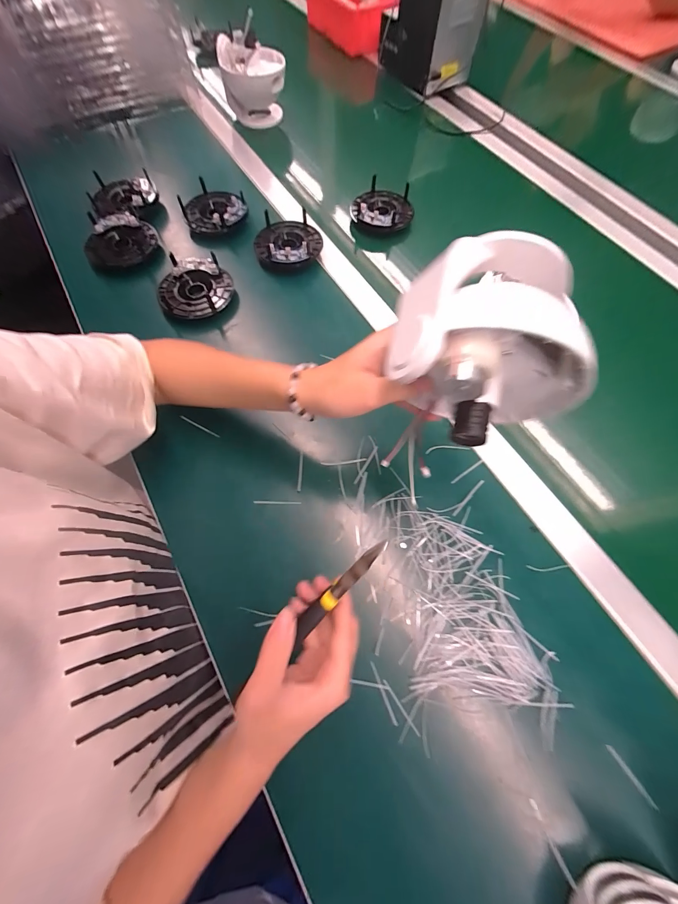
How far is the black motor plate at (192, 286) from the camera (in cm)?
44.4
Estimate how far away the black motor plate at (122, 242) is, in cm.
47.2
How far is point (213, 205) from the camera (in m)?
0.499
